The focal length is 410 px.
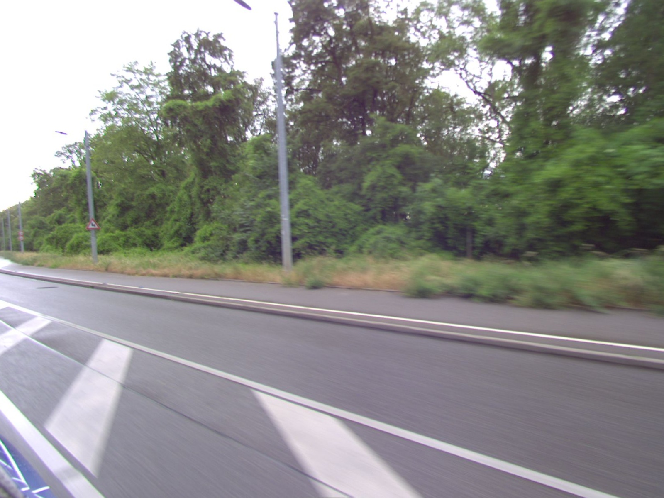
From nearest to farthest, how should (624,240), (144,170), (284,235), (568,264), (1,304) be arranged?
1. (568,264)
2. (624,240)
3. (1,304)
4. (284,235)
5. (144,170)

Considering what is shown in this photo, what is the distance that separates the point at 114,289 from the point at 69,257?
2407 cm

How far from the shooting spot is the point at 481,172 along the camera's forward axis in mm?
15222

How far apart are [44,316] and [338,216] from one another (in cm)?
1090

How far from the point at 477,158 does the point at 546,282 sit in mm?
11219

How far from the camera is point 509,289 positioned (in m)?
8.60

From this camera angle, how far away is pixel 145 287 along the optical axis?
52.9 feet

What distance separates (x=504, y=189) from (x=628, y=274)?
787cm

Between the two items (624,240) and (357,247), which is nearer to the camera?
(624,240)

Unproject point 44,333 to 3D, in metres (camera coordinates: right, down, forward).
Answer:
(-5.40, 1.54, 7.83)

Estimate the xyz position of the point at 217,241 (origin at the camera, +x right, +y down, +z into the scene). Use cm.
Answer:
(-648, -42, 2355)

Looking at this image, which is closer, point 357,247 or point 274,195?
point 357,247

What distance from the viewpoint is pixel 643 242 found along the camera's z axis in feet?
36.1

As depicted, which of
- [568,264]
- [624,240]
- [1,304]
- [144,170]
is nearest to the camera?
[568,264]

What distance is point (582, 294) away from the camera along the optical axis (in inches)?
297

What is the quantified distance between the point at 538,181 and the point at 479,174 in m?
2.83

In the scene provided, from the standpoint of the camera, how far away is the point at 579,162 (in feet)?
36.8

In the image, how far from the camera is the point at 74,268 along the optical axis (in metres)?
28.8

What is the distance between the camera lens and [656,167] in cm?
977

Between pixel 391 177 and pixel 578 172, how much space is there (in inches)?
300

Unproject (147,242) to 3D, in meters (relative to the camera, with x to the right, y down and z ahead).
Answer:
(-15.57, -0.49, 35.16)

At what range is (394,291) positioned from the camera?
35.0ft

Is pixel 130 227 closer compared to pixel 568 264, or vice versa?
pixel 568 264
